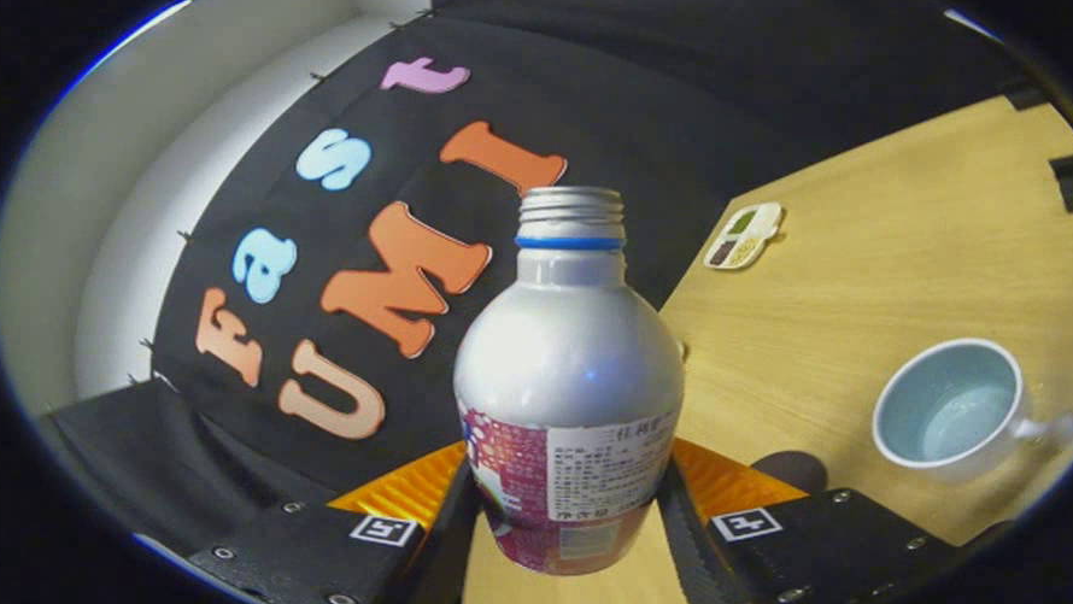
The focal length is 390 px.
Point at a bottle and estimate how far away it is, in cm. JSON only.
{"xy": [570, 375], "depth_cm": 8.5}
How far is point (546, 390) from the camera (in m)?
0.085
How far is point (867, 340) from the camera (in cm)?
21.3
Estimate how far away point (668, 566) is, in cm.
25.3
